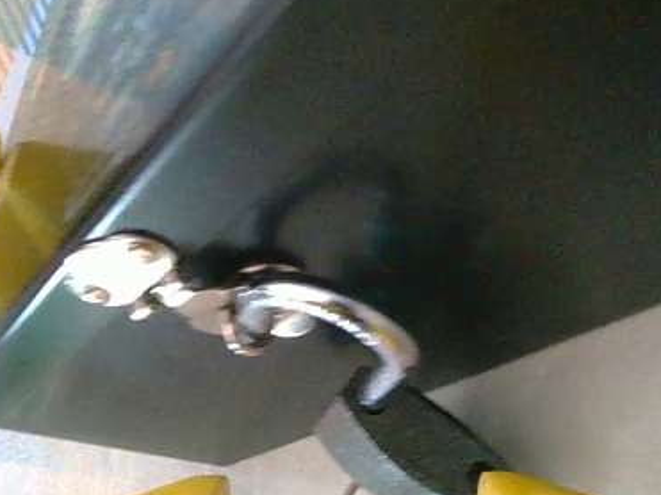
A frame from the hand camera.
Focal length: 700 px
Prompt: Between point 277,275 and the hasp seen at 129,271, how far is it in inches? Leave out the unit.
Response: 0.8

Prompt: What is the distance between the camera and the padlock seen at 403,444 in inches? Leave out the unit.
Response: 4.5

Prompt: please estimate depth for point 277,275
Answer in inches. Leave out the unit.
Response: 3.9

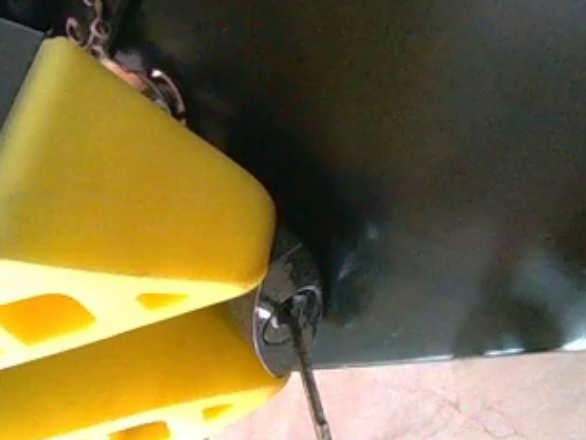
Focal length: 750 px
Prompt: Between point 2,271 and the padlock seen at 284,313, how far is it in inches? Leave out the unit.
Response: 1.8

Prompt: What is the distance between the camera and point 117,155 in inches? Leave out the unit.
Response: 3.9

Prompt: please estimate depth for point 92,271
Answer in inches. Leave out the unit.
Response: 3.5

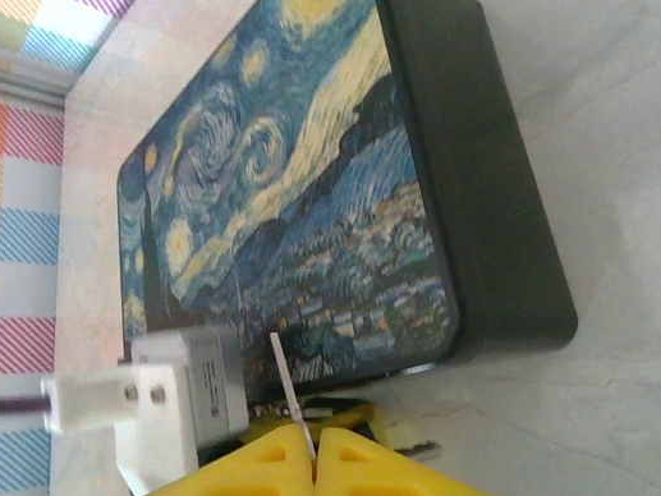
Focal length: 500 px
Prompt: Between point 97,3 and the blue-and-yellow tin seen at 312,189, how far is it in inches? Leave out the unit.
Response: 24.3

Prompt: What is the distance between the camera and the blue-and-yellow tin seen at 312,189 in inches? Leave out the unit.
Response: 7.4

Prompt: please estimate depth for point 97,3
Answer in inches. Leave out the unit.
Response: 25.3

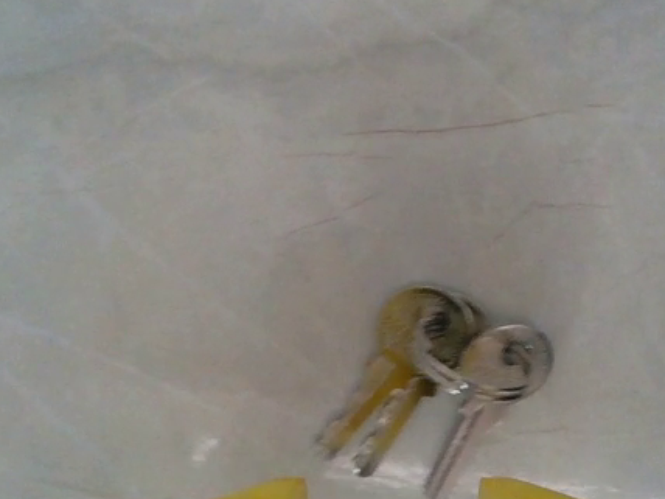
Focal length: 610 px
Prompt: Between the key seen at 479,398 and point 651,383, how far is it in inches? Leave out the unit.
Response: 1.2

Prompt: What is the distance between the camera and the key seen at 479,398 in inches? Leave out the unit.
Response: 4.2

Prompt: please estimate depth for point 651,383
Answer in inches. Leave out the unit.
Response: 4.0

